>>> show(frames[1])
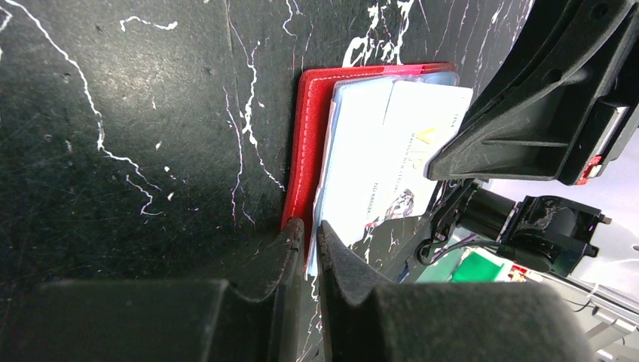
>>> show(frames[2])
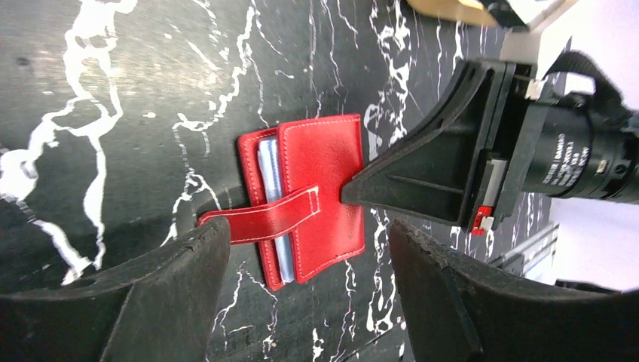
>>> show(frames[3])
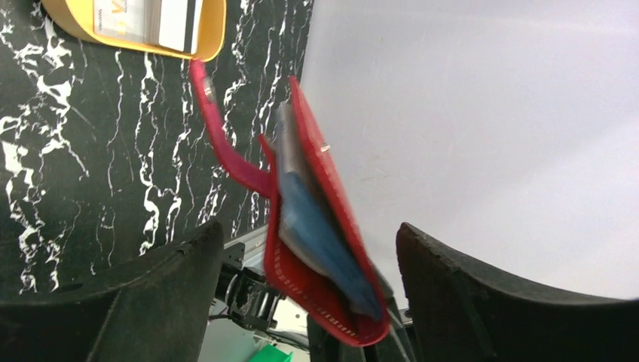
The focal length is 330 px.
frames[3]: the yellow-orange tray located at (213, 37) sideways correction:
left by 12.2 centimetres
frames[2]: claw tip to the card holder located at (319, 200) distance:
6.7 centimetres
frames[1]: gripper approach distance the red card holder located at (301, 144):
1.2 centimetres
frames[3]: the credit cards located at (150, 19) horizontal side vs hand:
left
